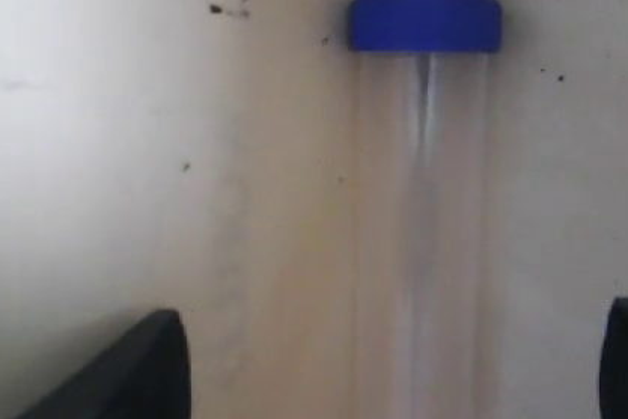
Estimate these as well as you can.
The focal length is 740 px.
> How much should the claw move across and up or down to aim at the blue cap?
1) 1.5 cm to the right / 4.7 cm up 2) 1.5 cm to the right / 4.7 cm down
1
